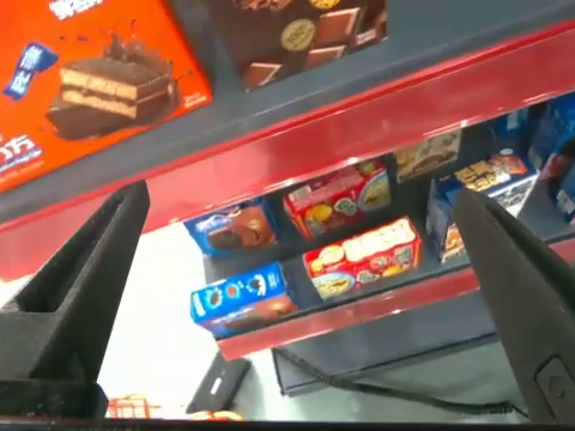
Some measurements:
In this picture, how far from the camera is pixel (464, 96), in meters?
Looks like 0.23 meters.
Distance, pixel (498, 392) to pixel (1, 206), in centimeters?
105 centimeters or so.
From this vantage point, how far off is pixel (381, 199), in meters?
It's roughly 0.61 meters from the lens.
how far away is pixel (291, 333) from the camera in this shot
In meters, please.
About 0.60 meters.
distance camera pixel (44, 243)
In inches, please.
It's 10 inches away.
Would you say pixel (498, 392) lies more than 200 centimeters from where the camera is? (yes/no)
no
